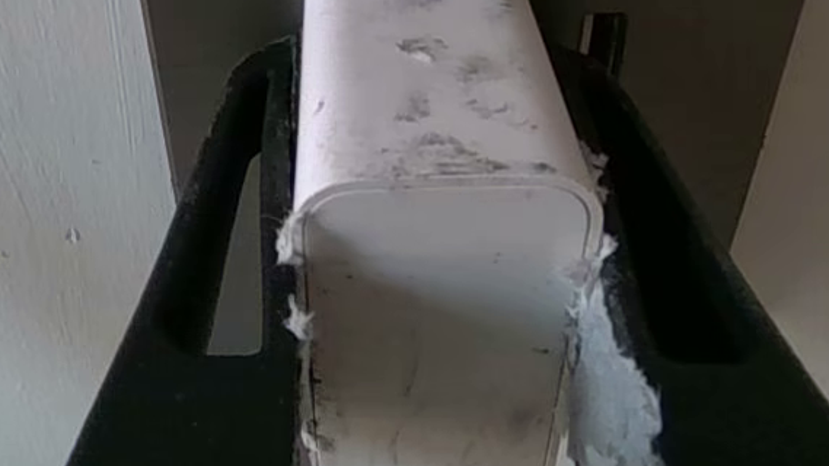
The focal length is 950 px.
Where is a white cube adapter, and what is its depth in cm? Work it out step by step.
Pixel: (443, 233)
Endpoints: (280, 234), (600, 238)
Size in pixels = √((600 − 280)² + (238 − 234)²) = 320 px
True size ≈ 3.1 cm
Distance from the camera = focal length × true size ÷ size in pixels = 950 × 3.1 ÷ 320 = 9.2 cm
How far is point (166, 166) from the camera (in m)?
0.153
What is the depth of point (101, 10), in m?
0.137
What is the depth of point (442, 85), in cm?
9.9
